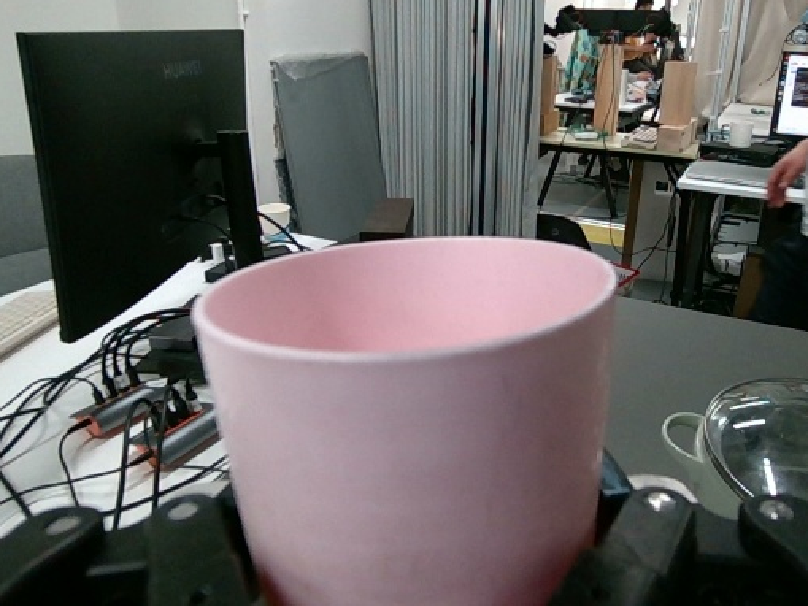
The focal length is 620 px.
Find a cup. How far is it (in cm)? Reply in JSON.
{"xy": [413, 416], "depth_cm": 7.6}
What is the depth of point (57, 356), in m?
0.90
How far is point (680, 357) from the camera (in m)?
0.93
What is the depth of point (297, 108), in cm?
216.2
